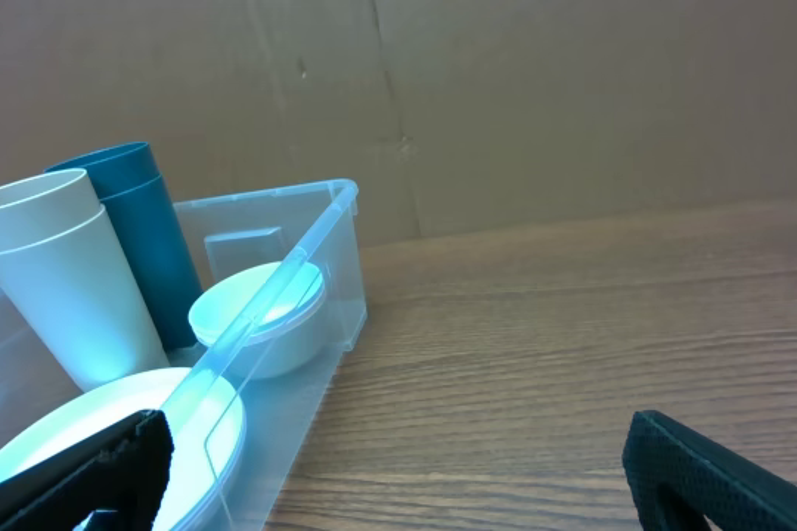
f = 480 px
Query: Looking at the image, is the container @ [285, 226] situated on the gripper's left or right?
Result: left
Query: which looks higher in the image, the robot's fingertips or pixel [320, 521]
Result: the robot's fingertips
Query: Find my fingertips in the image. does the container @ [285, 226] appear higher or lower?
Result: higher
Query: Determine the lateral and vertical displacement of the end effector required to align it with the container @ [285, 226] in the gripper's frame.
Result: left by 11.0 cm, down by 9.6 cm
